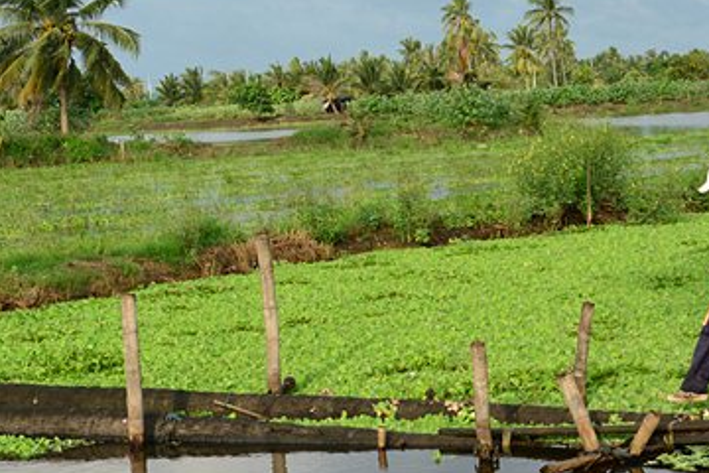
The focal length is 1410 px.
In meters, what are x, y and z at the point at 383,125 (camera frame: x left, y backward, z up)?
(-1.00, -49.37, 3.90)

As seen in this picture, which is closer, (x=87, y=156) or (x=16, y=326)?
(x=16, y=326)

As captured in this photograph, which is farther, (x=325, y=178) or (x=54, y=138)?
(x=54, y=138)

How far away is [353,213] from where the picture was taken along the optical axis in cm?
2166

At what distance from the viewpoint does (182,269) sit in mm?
19461

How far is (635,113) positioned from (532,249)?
157ft

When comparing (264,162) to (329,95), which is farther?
(329,95)

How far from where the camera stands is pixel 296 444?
1080 centimetres

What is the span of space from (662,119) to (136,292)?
46.2m

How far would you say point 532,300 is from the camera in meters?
15.5

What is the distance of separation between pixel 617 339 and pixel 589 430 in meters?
3.95

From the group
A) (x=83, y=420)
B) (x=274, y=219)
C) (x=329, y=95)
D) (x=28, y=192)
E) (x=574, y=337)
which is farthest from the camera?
(x=329, y=95)

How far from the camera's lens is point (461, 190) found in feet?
98.7

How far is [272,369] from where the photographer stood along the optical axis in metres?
11.5

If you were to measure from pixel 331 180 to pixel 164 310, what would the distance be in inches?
700

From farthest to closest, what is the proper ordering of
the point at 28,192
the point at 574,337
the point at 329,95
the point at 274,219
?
the point at 329,95 > the point at 28,192 > the point at 274,219 > the point at 574,337

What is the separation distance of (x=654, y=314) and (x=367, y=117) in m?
36.6

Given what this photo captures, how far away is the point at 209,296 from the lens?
56.5 ft

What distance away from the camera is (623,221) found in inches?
898

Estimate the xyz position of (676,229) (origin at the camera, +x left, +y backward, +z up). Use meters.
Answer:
(-4.84, -21.18, 0.10)

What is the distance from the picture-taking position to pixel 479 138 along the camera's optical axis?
48.5 meters

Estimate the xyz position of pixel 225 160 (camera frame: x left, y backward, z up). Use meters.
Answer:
(3.88, -42.28, 2.28)

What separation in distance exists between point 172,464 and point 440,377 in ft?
8.57
